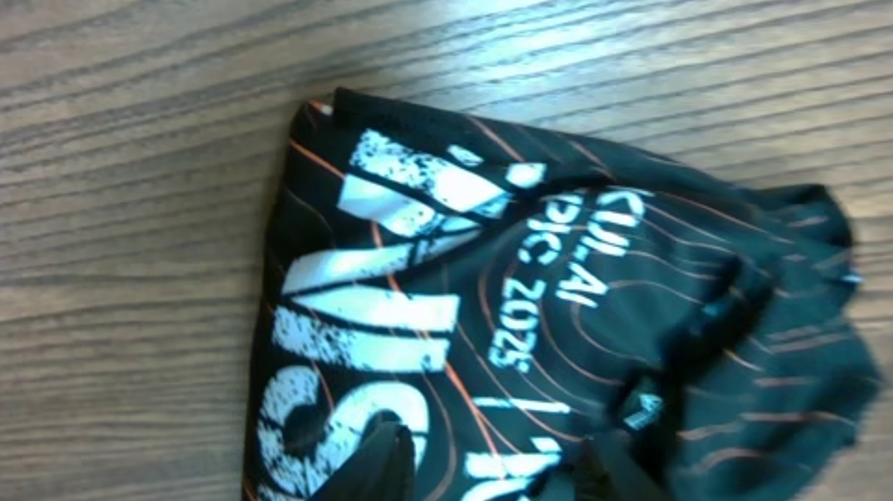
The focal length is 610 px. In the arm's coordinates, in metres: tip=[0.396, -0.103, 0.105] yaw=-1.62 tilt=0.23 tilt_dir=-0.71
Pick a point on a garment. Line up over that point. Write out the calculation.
Garment: at (537, 290)
Going straight down, the gripper lands at: (454, 277)
Offset right in the image ≈ 0.025 m
Offset up in the image ≈ -0.006 m
Image right, in the arm's axes = (cos(yaw), sin(yaw)) = (cos(-1.62), sin(-1.62)) = (-0.049, -0.999)
Image up, in the arm's axes = (-sin(yaw), cos(yaw)) = (0.999, -0.049)
Move = offset right * image right + offset up * image up = 0.025 * (-0.049, -0.999) + (-0.006) * (0.999, -0.049) = (-0.007, -0.025) m
New position = tip + move = (0.396, -0.103) + (-0.007, -0.025) = (0.389, -0.128) m
Distance to move = sqrt((-0.007)^2 + (-0.025)^2) = 0.026 m
Lined up to begin with (within 0.02 m)? 0.026 >= 0.02, so no
